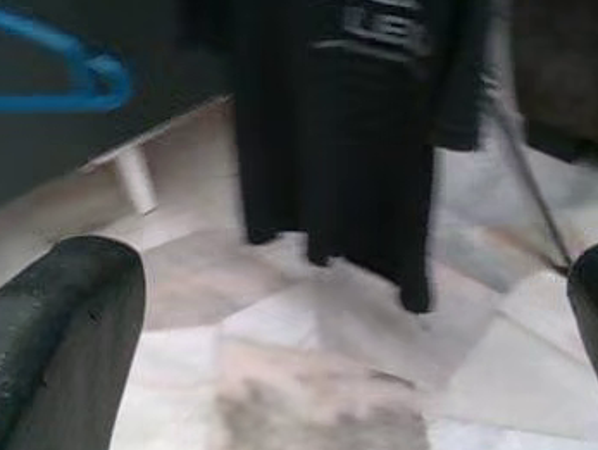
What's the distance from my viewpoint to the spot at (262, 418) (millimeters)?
1045 mm

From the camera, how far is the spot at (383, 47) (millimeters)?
844 mm

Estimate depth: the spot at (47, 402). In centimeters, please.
6.7 cm

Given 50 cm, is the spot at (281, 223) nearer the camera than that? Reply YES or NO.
NO

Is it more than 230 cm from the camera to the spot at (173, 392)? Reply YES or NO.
NO

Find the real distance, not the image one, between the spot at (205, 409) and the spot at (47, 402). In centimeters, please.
104.0 cm

